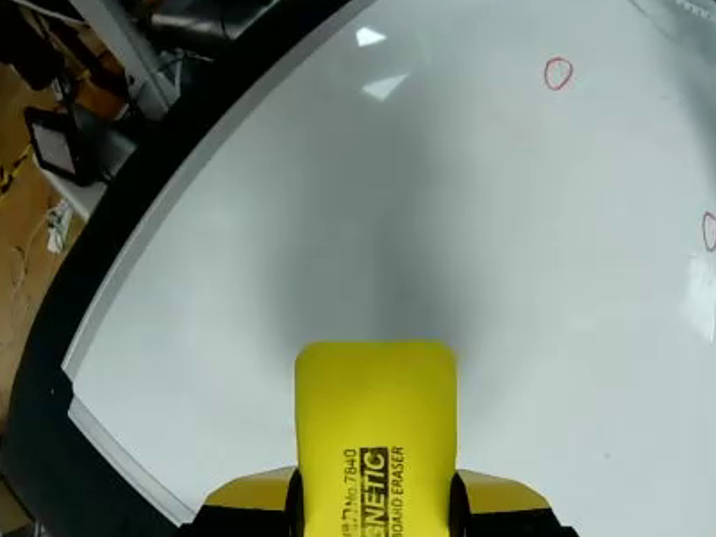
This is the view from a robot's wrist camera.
Question: Of the eraser at (x=372, y=446) and the point at (x=290, y=245), which has the smaller depth?
Answer: eraser at (x=372, y=446)

Question: How far off is the point at (x=624, y=489) from whoever took this picture (metres)? Leave out the unit.
Answer: 0.154

Question: What distance is the point at (x=374, y=111) from the camera at (metres)? Leave out the unit.
Answer: 0.213

Question: From the camera, how far is the point at (x=115, y=475) (metres)? Leave out the unit.
Answer: 0.173

Question: Depth estimate for the point at (x=463, y=140), please. (Unit: metres) Leave out the unit.
Answer: 0.206

Question: Report the depth value at the point at (x=638, y=100). (Unit: metres) Leave out the unit.
Answer: 0.211

